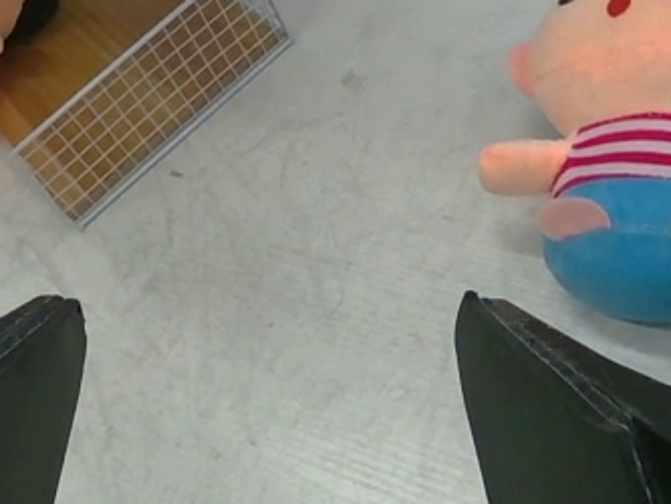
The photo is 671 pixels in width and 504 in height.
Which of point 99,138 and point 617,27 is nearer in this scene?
point 617,27

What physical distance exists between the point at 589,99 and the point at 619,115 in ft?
0.052

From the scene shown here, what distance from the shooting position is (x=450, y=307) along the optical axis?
1.333ft

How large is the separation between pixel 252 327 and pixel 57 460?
303mm

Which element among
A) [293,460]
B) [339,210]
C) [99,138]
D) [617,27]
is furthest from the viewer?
[99,138]

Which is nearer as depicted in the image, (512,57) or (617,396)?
(617,396)

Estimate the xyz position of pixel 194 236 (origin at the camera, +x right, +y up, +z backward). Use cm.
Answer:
(-8.7, 0.9, -48.2)

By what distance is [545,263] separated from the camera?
15.84 inches

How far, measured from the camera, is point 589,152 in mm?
351

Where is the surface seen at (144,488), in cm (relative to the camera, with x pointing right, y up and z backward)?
(-9.9, -12.1, -40.8)

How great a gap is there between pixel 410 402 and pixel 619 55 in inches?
7.22

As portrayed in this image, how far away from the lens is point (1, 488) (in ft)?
0.344

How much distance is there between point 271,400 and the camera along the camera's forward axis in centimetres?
41.2

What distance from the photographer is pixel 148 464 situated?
41.5 centimetres

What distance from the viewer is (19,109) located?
581 millimetres

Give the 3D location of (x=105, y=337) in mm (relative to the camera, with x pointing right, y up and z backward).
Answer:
(-136, -51, -464)

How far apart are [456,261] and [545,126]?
0.307ft

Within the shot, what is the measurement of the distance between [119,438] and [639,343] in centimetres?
26.6

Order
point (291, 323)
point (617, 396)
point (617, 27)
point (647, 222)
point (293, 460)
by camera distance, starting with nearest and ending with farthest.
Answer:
1. point (617, 396)
2. point (647, 222)
3. point (617, 27)
4. point (293, 460)
5. point (291, 323)

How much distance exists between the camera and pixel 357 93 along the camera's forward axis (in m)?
0.498

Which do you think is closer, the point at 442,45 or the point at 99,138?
the point at 442,45

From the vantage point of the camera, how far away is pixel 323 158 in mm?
482

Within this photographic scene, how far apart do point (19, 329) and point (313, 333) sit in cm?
31.1
